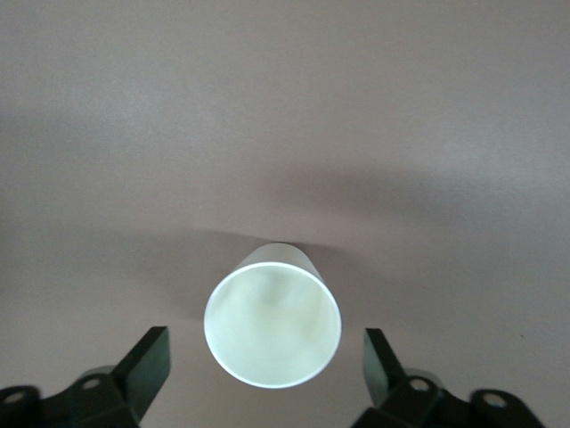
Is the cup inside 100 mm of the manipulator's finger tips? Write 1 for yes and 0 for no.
1
